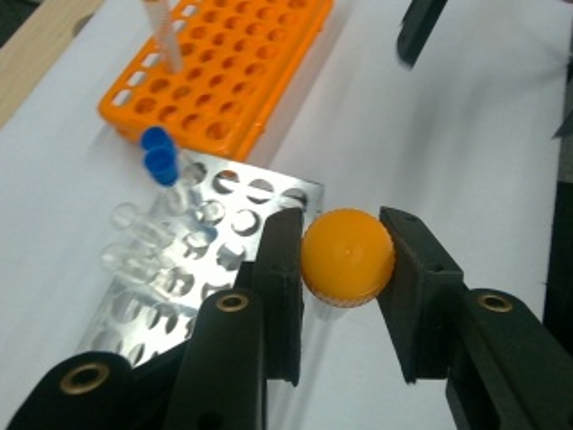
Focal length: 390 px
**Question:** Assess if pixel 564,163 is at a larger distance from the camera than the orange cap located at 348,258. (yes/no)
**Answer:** Yes.

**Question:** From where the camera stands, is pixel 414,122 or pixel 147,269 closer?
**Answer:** Pixel 147,269.

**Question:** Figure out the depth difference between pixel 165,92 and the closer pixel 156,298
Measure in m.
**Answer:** About 0.096 meters.

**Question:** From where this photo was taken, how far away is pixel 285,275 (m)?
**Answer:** About 0.075 meters.

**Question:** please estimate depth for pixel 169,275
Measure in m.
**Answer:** About 0.234 meters.

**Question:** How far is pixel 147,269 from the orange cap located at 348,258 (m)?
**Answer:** About 0.182 meters.

